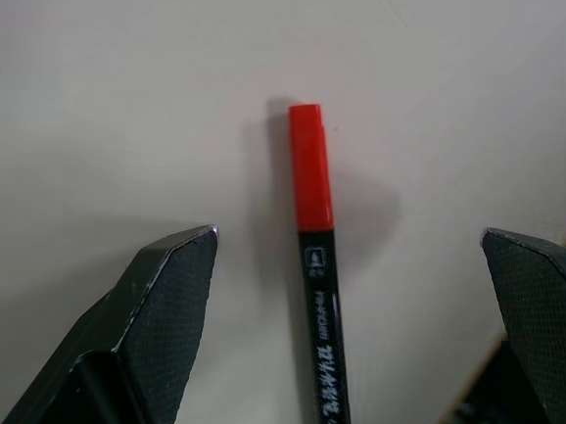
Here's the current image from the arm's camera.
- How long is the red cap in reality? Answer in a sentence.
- My estimate is 3.6cm.
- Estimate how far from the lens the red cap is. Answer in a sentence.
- It's about 10.8cm away.
